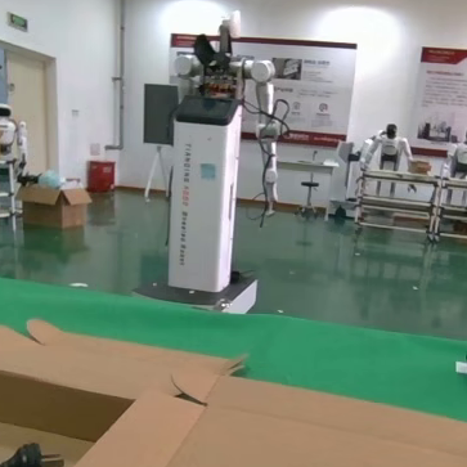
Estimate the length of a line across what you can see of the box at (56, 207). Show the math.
Real size ≈ 60.7 cm
Endpoints: (24, 205), (85, 209)
Apparent size = √((85 - 24)² + (209 - 205)²) = 61 px
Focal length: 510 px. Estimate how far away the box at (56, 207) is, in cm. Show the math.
Distance = focal length × real size / apparent size = 510 × 60.7 / 61 = 507.5 cm
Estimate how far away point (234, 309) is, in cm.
258.0
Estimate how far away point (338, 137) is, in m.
6.622
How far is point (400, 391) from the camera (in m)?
0.611
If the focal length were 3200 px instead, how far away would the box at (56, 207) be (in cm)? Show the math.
Distance = focal length × real size / apparent size = 3200 × 60.7 / 61 = 3184.3 cm
